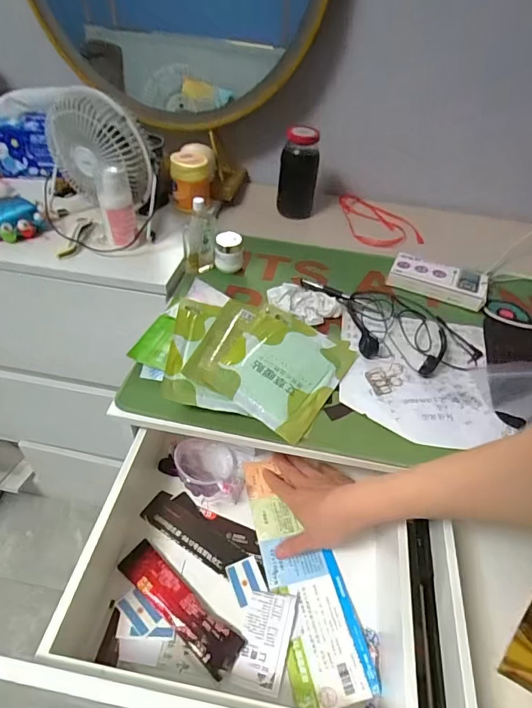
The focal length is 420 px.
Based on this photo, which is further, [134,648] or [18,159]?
[18,159]

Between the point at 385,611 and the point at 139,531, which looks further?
the point at 139,531

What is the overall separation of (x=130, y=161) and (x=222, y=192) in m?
0.224

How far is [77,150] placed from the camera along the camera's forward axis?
60.5 cm

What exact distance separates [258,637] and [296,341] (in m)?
0.309

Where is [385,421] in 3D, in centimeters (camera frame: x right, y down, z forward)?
(12.9, 7.3, 45.8)

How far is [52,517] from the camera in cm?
113.5

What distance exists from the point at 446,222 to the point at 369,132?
0.227 m

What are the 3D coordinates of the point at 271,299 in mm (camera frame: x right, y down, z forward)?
(7, -73, 563)

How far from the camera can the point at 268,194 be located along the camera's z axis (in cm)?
87.6

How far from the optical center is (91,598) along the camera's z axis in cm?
42.6

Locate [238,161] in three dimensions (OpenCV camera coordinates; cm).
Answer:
(-5.8, -40.4, 89.0)

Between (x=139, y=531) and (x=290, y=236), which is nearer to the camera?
(x=139, y=531)

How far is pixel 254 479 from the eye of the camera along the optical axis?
1.711ft

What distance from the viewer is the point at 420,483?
1.112ft

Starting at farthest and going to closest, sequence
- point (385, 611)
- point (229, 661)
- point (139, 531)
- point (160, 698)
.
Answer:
1. point (139, 531)
2. point (385, 611)
3. point (229, 661)
4. point (160, 698)

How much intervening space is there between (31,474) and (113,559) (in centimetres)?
81.2

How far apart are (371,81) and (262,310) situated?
0.391 meters

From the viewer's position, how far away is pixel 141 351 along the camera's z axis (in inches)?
19.12

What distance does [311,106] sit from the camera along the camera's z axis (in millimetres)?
697

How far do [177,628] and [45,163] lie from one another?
796 mm

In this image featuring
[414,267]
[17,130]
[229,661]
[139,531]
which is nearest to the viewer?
[229,661]

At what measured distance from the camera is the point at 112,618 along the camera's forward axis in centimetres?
40.0
